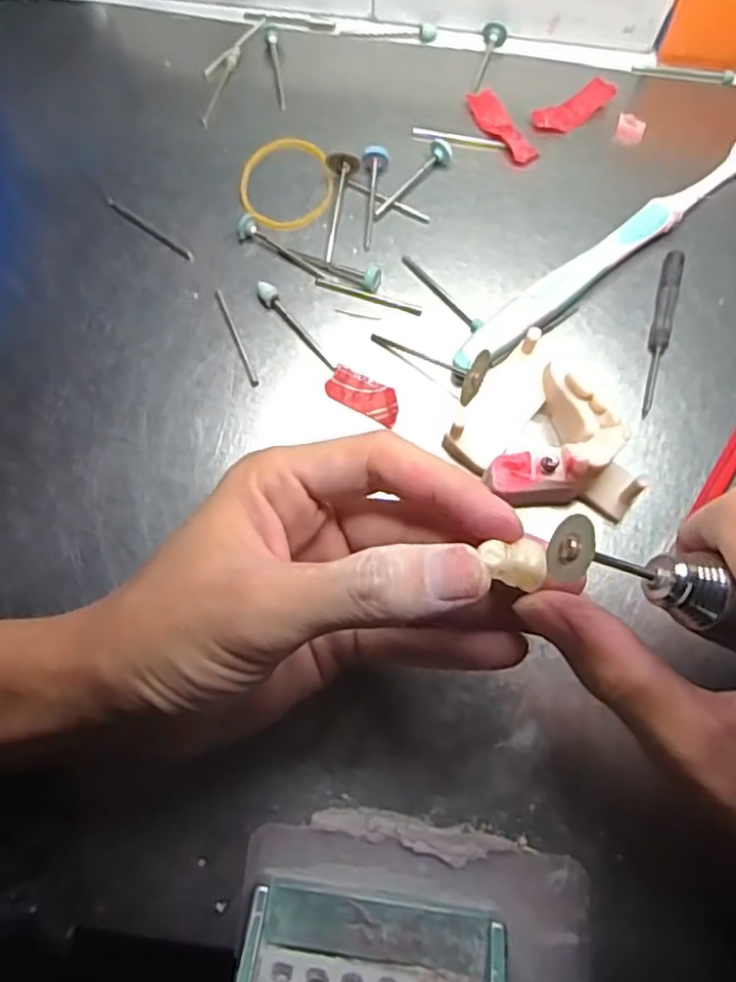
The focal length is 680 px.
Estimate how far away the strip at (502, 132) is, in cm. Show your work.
Opposite edges: (473, 93), (526, 165)
Real size across the view ≈ 3.9 cm
Apparent size = sqrt((526 - 473)^2 + (165 - 93)^2) = 89 px
Distance = focal length * real size / apparent size = 680 * 3.9 / 89 = 29.8 cm
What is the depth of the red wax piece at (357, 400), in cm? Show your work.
Opposite edges: (328, 380), (397, 415)
Real size across the view ≈ 2.9 cm
Apparent size = sqrt((397 - 328)^2 + (415 - 380)^2) = 77 px
Distance = focal length * real size / apparent size = 680 * 2.9 / 77 = 25.6 cm
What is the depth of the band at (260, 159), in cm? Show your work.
Opposite edges: (239, 184), (333, 184)
Real size across the view ≈ 3.9 cm
Apparent size = 333 - 239 = 94 px
Distance = focal length * real size / apparent size = 680 * 3.9 / 94 = 28.2 cm
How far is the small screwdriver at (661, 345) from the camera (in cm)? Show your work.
Opposite edges: (675, 250), (644, 418)
Real size across the view ≈ 6.6 cm
Apparent size = sqrt((675 - 644)^2 + (418 - 250)^2) = 171 px
Distance = focal length * real size / apparent size = 680 * 6.6 / 171 = 26.2 cm
